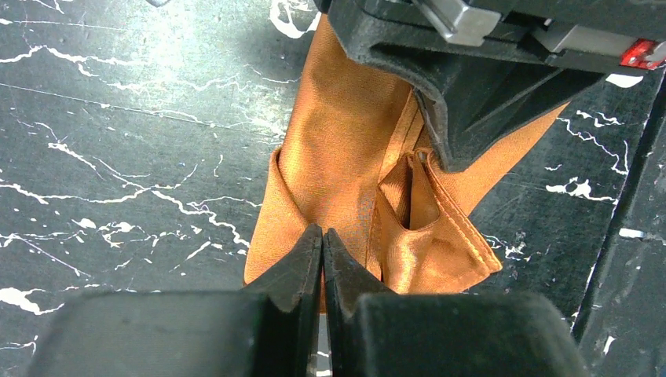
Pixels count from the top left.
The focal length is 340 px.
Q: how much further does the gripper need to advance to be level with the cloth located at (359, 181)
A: 3.9 cm
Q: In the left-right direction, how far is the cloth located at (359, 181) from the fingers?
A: 2.0 cm right
